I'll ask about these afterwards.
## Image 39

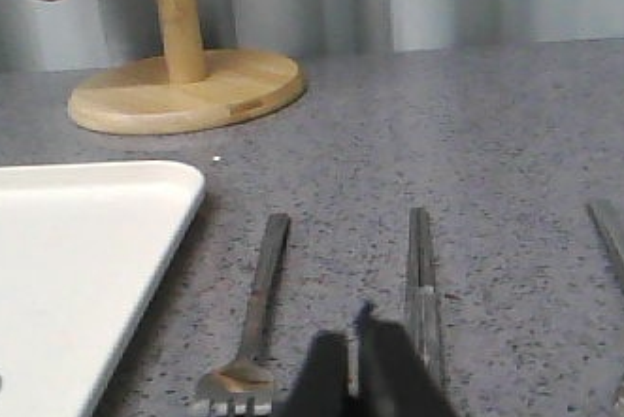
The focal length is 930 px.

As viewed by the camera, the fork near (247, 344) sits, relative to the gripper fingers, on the left.
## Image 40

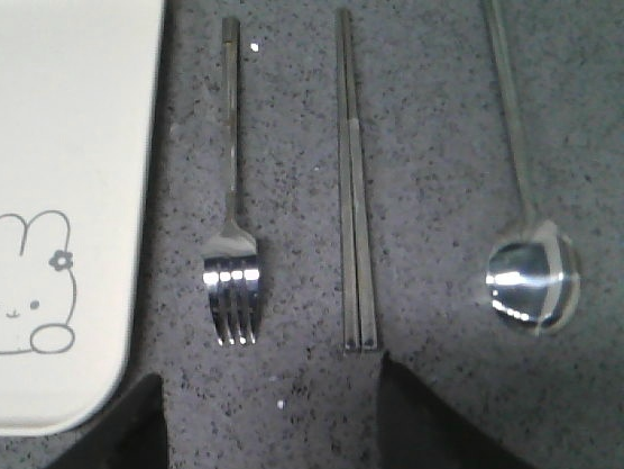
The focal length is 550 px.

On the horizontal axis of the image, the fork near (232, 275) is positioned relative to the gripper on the left.
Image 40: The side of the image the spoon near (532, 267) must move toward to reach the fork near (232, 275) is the left.
